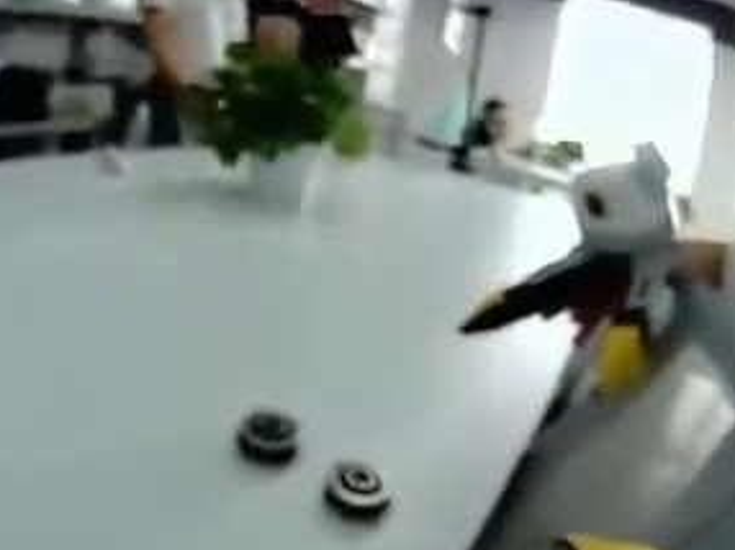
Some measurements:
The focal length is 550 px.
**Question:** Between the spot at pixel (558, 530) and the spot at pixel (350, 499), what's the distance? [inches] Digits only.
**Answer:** 5.8

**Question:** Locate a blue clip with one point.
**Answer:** No blue clip in view.

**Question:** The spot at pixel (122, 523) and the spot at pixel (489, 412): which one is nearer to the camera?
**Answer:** spot at pixel (122, 523)

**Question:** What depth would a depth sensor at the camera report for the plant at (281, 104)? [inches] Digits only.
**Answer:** 36.4

